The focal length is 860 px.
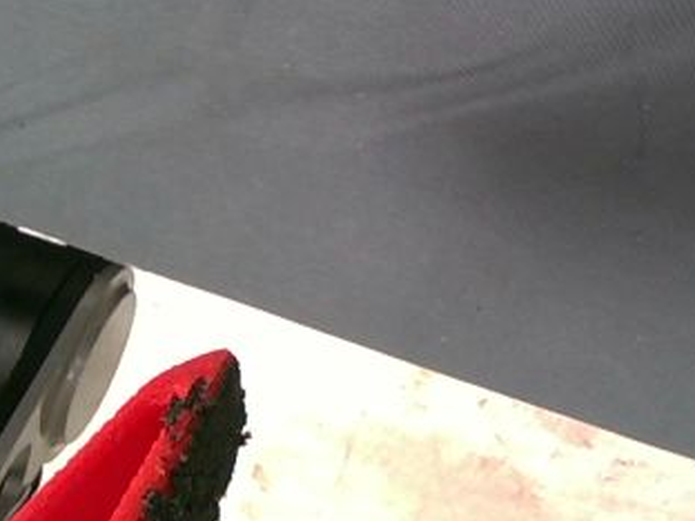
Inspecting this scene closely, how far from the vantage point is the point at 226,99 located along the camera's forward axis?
18.0 centimetres

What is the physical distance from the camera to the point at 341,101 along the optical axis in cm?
17.3

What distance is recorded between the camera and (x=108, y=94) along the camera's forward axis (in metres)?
0.19

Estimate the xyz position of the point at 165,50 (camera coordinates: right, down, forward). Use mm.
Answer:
(-36, -42, 175)

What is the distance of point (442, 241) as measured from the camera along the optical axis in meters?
0.20

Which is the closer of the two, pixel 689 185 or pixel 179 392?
pixel 179 392

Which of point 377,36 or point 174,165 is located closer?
point 377,36

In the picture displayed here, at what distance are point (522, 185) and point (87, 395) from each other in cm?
44.9

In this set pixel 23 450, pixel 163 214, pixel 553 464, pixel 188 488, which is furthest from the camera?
pixel 553 464

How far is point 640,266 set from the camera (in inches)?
7.32

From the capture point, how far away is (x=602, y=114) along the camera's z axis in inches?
6.28

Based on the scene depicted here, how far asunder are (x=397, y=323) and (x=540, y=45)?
0.295 feet

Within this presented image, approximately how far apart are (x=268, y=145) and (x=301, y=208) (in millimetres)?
18

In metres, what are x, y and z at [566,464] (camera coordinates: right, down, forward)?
(0.494, 0.457, 1.940)

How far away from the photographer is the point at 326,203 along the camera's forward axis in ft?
0.64

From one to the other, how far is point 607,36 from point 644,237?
0.05 meters

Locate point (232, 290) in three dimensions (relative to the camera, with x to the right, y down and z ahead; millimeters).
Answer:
(-28, 7, 225)

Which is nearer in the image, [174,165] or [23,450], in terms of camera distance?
[174,165]

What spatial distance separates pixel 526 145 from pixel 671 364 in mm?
76

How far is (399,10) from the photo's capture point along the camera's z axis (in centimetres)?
15.5

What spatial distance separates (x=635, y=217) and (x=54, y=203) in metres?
0.14

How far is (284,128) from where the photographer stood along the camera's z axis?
0.597ft

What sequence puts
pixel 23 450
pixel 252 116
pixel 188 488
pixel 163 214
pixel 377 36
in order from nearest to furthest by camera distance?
pixel 188 488
pixel 377 36
pixel 252 116
pixel 163 214
pixel 23 450
